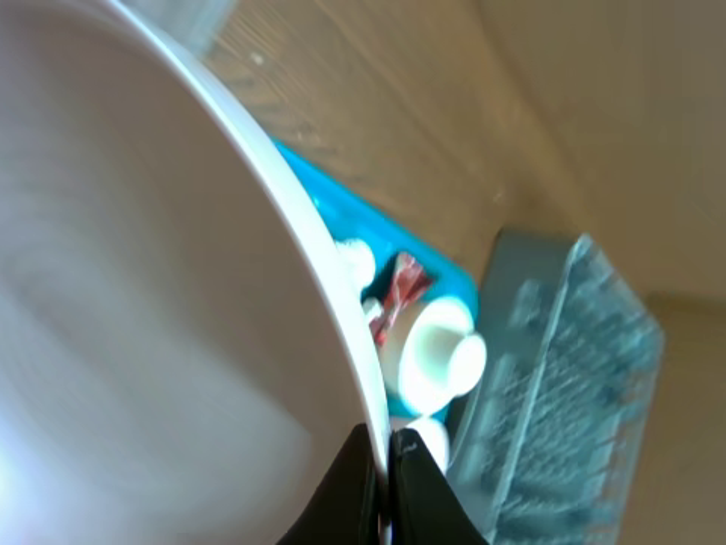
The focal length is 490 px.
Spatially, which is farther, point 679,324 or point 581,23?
point 679,324

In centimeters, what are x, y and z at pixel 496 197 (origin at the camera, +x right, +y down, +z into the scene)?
(17.1, -9.6, 62.0)

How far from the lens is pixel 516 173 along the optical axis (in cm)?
64.4

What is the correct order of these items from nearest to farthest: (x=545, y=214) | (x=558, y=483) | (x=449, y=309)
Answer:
(x=449, y=309)
(x=545, y=214)
(x=558, y=483)

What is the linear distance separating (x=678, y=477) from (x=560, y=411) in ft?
1.38

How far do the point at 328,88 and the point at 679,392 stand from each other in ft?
3.25

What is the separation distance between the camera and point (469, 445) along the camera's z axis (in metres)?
0.56

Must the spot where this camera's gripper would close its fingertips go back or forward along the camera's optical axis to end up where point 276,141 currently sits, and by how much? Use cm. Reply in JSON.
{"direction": "forward", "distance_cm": 27.9}

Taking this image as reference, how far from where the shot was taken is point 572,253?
0.57m

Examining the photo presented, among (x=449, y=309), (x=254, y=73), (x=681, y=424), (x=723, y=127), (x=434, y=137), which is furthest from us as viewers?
(x=681, y=424)

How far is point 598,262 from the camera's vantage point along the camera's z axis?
24.60 inches

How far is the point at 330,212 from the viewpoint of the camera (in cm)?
43.1

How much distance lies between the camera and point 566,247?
57.6 cm

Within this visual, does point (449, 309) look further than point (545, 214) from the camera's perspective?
No

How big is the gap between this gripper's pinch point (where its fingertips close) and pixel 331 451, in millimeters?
17

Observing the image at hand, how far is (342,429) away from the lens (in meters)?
0.10

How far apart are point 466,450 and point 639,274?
72.8 cm

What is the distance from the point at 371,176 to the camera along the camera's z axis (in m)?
0.46

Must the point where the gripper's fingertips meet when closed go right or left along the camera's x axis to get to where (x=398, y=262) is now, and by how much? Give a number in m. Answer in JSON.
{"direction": "right", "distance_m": 0.032}

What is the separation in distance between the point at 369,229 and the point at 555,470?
550 mm

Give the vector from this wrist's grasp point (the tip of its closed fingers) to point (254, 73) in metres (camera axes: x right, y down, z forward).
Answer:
(-0.083, -0.181, 0.271)

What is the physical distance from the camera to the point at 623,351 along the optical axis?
874 millimetres

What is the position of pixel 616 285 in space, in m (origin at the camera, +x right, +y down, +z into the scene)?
(0.365, 0.018, 0.688)

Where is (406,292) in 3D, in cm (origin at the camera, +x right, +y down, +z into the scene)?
(4.2, 2.0, 47.4)

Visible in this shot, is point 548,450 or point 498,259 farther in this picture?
point 548,450

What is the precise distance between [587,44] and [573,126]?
15.6cm

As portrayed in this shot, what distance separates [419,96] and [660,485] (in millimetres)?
931
